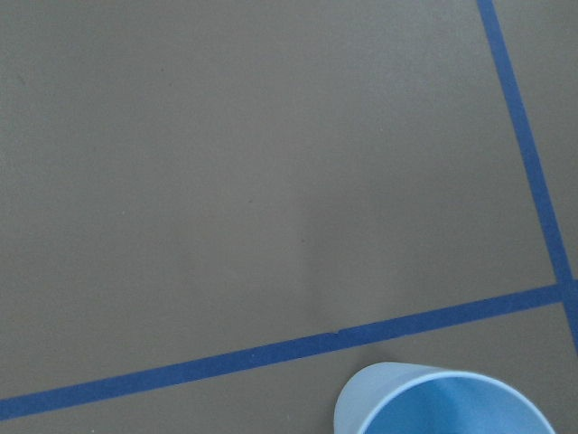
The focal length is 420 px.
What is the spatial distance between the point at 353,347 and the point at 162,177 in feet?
0.460

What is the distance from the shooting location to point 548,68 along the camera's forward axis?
0.839ft

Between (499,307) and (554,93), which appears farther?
(554,93)

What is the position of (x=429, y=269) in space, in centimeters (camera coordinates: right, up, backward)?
(7.8, -2.8, -23.3)

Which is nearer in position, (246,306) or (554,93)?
(246,306)

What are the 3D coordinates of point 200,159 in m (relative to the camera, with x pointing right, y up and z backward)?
(-0.050, 0.033, -0.236)

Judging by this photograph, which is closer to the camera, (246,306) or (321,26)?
(246,306)

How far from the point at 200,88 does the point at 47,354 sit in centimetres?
16.6

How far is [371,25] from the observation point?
25.4 cm

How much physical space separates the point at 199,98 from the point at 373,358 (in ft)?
0.574

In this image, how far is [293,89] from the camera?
0.806ft

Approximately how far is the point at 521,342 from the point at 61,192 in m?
0.265

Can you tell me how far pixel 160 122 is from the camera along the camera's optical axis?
0.239 metres

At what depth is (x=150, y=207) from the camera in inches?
9.09

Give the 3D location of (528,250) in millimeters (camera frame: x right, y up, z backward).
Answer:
(136, -18, -237)

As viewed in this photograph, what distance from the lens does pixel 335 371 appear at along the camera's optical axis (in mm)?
222

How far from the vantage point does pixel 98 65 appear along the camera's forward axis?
242mm

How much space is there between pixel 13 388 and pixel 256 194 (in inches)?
6.32

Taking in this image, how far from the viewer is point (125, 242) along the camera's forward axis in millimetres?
227

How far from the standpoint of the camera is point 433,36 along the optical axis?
0.838 feet

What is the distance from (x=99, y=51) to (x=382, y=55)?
0.546 ft
